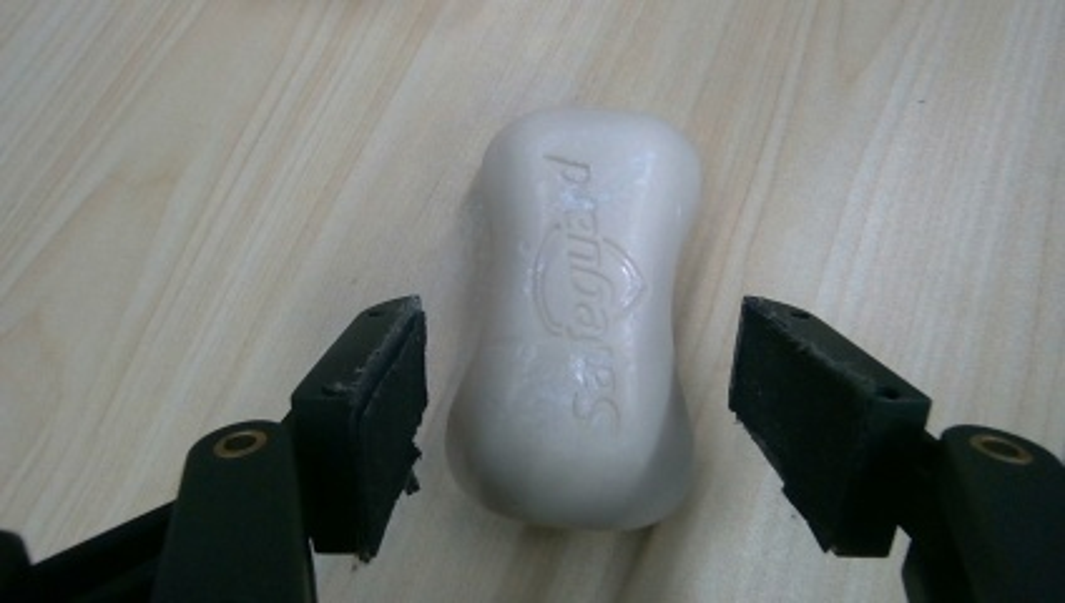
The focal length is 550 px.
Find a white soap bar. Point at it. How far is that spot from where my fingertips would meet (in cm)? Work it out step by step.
Where the fingertips would meet: pixel (579, 338), depth ≈ 11.4 cm
White soap bar: pixel (578, 312), depth ≈ 10.7 cm
Forward = object depth - fingertip depth = 10.7 - 11.4 = -0.7 cm
Right of the fingertips ≈ -0.1 cm
Down from the fingertips ≈ -0.5 cm
Distance = √(forward² + right² + down²) = √((-0.7)² + (-0.1)² + (-0.5)²) = 0.9 cm
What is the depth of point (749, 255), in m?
0.140
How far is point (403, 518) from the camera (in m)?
0.132
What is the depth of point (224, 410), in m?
0.141
